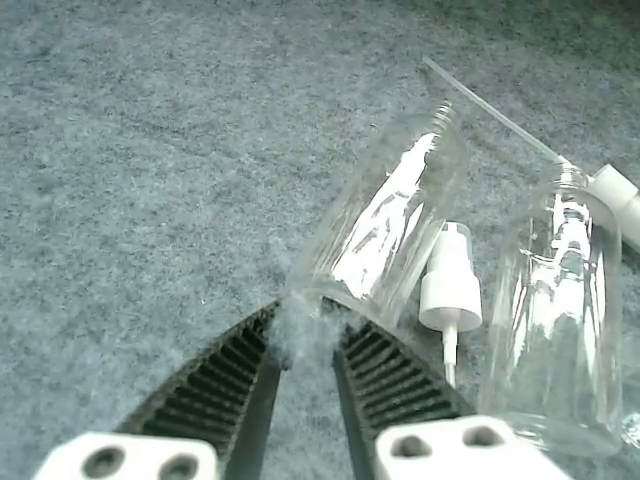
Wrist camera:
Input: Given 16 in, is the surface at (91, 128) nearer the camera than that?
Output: yep
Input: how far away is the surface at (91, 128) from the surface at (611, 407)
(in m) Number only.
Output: 0.240
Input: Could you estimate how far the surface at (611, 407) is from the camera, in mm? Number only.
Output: 138
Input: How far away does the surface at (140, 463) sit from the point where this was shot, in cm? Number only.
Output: 6.9
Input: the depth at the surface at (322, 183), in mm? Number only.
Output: 210
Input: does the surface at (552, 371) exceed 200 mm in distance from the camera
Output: nope
